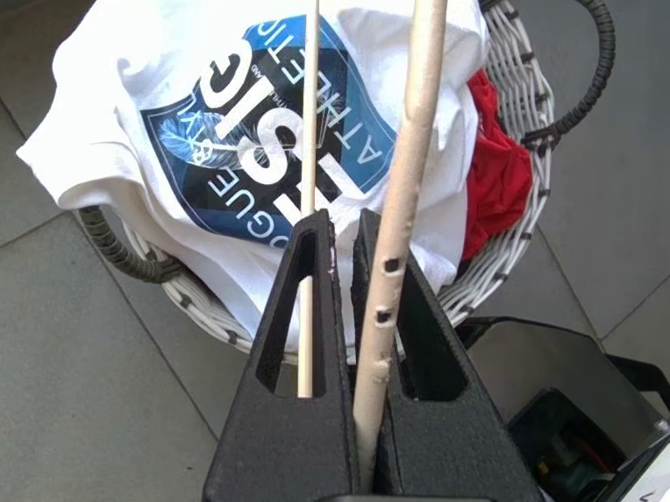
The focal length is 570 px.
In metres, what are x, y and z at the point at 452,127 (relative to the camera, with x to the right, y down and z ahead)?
(0.075, -0.081, 0.380)

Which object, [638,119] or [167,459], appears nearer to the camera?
[167,459]

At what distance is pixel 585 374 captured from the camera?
2.118 ft

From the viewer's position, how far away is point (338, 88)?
330mm

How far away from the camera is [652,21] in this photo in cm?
109.6

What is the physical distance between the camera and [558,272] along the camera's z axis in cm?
96.0

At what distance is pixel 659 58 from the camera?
109.4cm

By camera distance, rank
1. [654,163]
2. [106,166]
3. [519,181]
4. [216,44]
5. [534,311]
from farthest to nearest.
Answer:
1. [654,163]
2. [534,311]
3. [519,181]
4. [216,44]
5. [106,166]

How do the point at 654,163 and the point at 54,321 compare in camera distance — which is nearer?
the point at 54,321

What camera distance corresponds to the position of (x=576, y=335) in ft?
2.151

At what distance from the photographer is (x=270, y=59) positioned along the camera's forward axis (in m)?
0.329

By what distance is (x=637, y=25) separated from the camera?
1080 mm

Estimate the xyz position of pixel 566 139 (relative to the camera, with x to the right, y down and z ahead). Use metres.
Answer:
(0.384, -0.186, 0.986)

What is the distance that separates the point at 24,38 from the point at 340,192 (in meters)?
0.510

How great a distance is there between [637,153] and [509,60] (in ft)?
2.149

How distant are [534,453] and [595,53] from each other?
748 millimetres

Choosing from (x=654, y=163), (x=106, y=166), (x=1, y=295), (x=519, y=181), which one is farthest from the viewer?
(x=654, y=163)

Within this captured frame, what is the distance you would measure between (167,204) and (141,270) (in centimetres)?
4.5

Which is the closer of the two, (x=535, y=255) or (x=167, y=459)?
(x=167, y=459)

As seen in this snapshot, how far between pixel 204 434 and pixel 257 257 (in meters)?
0.415

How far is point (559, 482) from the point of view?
0.627 meters

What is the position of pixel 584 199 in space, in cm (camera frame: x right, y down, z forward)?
(41.6, -8.7, 99.3)

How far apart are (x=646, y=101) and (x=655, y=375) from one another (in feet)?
1.877
